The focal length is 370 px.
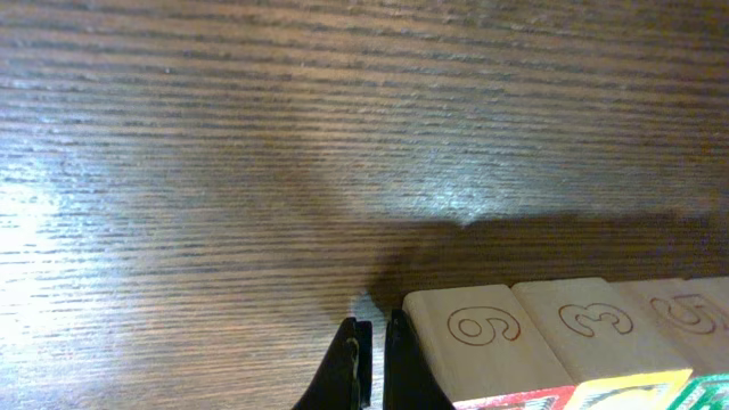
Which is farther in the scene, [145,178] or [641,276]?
[641,276]

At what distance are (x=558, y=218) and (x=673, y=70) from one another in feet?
0.127

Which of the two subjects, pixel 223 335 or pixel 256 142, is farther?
pixel 223 335

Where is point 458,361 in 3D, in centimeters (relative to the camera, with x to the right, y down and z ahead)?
(2.1, 3.5, 8.2)

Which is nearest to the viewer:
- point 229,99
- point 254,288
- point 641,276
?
point 229,99

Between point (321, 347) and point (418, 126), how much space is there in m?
0.068

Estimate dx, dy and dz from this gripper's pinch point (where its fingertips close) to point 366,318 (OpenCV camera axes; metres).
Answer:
(0.001, -0.003, 0.005)

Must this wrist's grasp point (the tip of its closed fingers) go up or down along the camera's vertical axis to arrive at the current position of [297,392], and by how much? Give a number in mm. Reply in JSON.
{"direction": "down", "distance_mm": 24}

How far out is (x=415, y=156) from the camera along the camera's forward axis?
0.077 metres

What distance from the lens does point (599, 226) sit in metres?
0.096

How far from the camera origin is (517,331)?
0.089 metres

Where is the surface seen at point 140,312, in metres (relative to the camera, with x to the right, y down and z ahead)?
(-0.053, 0.025, 0.086)

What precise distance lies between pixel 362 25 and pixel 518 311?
77 mm

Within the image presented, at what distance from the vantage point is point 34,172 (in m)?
0.066

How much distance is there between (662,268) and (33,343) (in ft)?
0.557

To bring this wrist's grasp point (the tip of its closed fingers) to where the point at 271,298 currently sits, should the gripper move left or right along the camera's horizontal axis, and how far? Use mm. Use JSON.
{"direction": "left", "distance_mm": 22}

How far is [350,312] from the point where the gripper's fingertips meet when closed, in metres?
0.007

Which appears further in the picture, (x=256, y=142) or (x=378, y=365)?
(x=378, y=365)

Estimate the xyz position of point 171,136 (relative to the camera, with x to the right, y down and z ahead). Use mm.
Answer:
(-35, -13, 66)

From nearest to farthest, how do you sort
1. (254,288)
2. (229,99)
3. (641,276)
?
(229,99), (254,288), (641,276)

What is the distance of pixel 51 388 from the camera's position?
95 mm

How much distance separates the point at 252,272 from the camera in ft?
0.281

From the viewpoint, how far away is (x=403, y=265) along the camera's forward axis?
0.303 ft

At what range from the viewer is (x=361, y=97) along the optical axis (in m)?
0.068

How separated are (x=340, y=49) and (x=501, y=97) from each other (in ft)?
0.108

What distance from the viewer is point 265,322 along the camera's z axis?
0.095 meters

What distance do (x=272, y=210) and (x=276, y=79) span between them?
0.089ft
